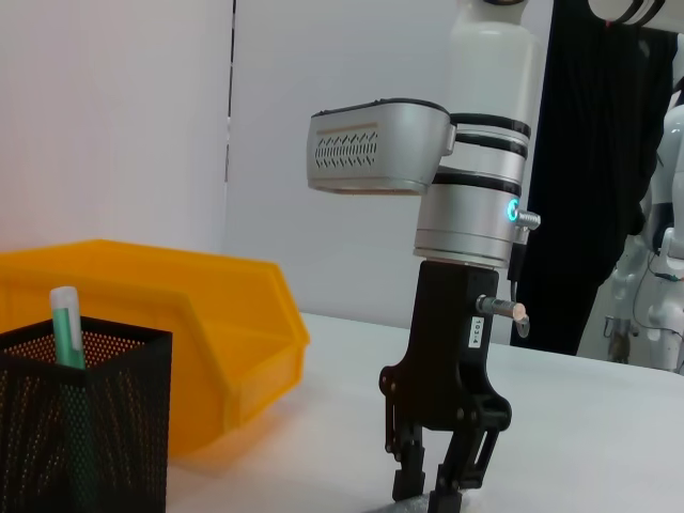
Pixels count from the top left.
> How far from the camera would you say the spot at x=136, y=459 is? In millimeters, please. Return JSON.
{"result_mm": 342}
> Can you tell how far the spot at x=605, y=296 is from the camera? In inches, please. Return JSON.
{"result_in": 86.1}
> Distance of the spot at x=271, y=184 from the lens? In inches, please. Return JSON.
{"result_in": 34.3}
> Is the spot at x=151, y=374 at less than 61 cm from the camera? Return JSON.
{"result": true}
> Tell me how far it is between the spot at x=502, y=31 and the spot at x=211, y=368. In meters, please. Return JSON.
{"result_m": 0.260}
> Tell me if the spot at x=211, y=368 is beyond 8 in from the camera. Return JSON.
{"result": true}
